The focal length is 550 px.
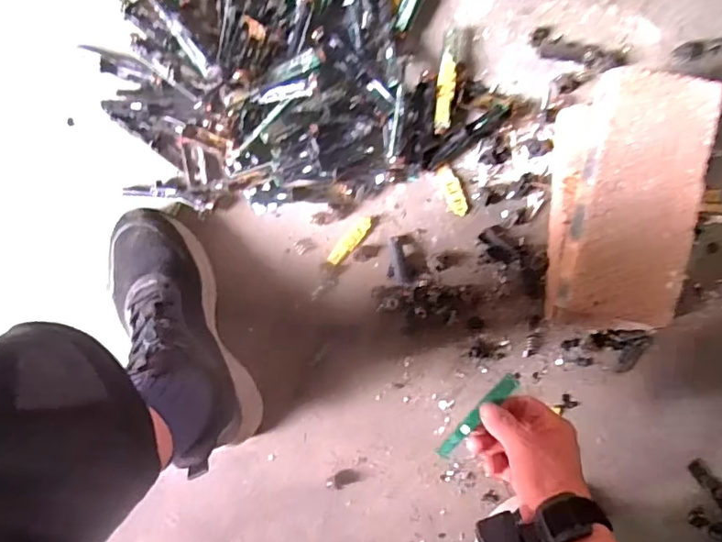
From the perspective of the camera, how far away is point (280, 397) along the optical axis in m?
0.607

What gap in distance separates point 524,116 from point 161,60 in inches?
14.48

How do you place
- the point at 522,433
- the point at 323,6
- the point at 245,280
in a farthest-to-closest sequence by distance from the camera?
the point at 245,280
the point at 323,6
the point at 522,433

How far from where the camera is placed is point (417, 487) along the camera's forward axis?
0.616 m

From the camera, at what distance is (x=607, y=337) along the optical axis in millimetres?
586

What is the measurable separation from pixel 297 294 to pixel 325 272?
0.039 metres

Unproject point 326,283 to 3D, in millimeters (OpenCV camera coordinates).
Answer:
(-36, 14, 589)

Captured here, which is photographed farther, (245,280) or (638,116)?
(245,280)

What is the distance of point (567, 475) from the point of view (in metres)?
0.431

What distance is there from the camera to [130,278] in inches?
21.40

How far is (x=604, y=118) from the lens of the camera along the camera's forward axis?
1.615 ft

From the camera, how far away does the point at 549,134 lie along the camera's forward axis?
0.569 meters

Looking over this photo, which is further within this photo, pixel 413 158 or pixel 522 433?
pixel 413 158

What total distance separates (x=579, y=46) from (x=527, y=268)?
235 mm

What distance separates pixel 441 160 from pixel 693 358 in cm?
35.3

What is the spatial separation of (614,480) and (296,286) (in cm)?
41.9

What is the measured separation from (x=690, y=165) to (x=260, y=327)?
17.77 inches

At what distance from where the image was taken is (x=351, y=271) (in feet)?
1.925

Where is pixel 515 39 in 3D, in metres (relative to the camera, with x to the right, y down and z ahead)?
(0.159, -0.237, 0.560)

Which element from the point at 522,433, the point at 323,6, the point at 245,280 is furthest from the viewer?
the point at 245,280

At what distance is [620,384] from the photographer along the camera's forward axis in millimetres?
592

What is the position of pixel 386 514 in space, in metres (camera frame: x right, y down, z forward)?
(0.029, 0.276, 0.617)

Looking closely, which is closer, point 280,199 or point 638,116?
point 638,116
